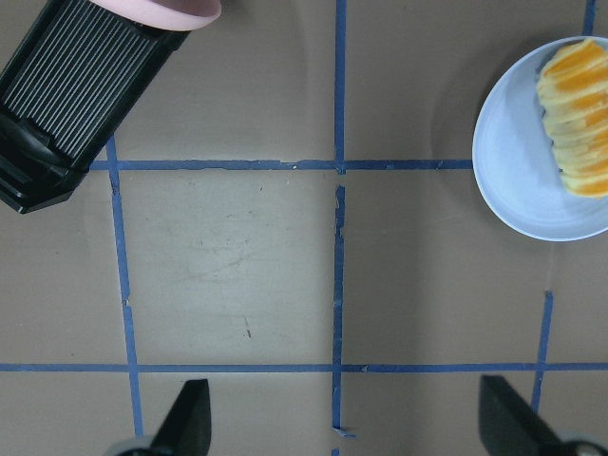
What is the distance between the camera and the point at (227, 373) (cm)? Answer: 52.4 cm
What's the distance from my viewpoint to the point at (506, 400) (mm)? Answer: 126 mm
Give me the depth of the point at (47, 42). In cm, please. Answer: 42.1 cm
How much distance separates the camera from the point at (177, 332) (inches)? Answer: 20.1 in
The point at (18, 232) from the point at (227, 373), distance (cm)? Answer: 28.2 cm
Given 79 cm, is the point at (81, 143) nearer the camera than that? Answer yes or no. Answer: Yes
